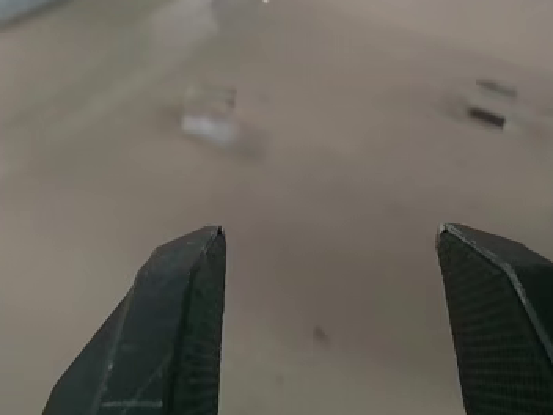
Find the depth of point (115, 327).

2.7 inches

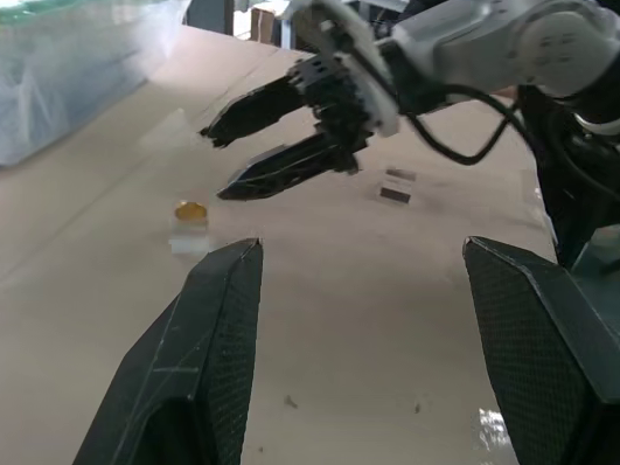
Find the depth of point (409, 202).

15.8 inches

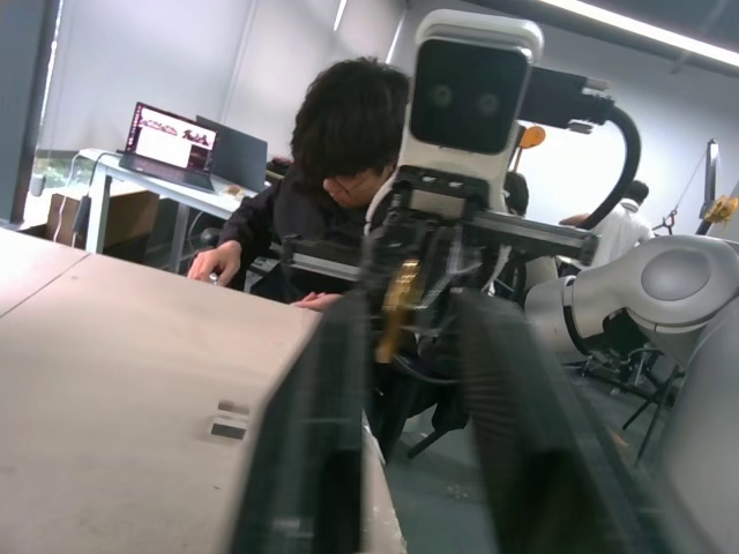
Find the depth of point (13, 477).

10.8 inches

